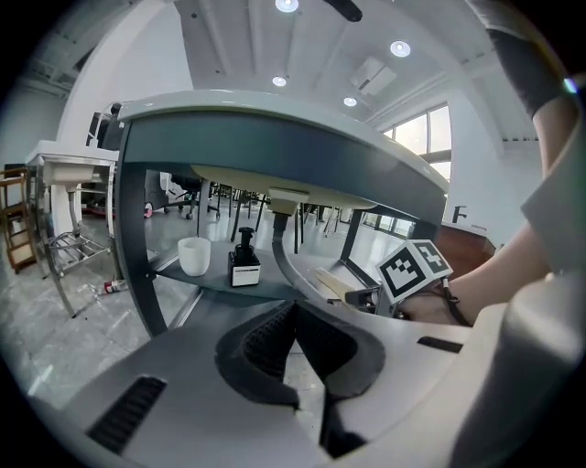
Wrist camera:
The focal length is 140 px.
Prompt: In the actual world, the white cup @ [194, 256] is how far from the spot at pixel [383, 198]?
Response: Between the white cup @ [194, 256] and the spot at pixel [383, 198], the distance is 39.4 cm.

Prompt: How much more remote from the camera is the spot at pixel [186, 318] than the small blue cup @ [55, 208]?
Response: This image doesn't seem to have a small blue cup in it.

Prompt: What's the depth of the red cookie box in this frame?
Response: I can't see the red cookie box here.

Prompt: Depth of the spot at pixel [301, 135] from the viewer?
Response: Measured from the camera, the spot at pixel [301, 135] is 16.1 cm away.

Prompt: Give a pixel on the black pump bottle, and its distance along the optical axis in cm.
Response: [243, 264], 29.2 cm

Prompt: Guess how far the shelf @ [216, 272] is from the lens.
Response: The range from the camera to the shelf @ [216, 272] is 33.5 cm.

